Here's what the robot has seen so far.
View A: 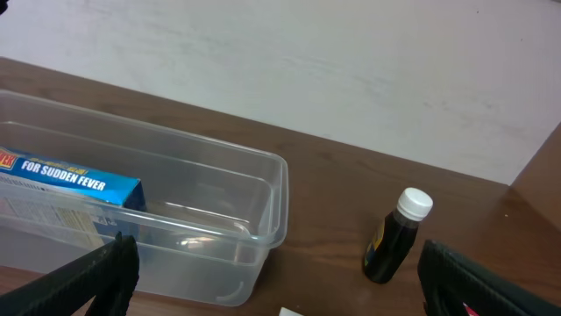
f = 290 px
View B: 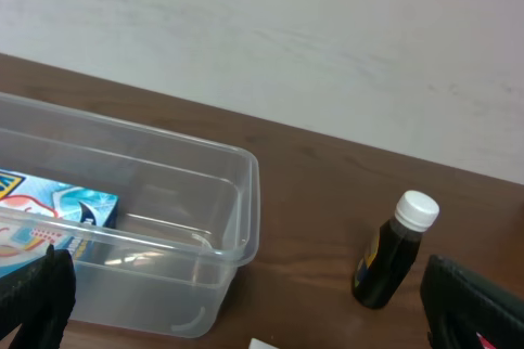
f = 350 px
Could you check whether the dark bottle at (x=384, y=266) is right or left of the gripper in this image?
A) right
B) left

A) right

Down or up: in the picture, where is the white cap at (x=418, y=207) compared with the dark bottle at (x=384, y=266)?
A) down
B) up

B) up

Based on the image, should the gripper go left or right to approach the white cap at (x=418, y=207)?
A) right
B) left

A) right

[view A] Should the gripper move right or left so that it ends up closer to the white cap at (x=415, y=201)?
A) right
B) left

A) right

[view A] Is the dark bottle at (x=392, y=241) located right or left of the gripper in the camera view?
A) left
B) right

B) right

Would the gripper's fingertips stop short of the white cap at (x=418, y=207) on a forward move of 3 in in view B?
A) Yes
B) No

A) Yes

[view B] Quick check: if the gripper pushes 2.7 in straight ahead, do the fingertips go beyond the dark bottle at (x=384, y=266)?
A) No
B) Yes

A) No

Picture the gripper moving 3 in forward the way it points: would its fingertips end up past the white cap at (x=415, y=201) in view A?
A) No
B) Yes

A) No

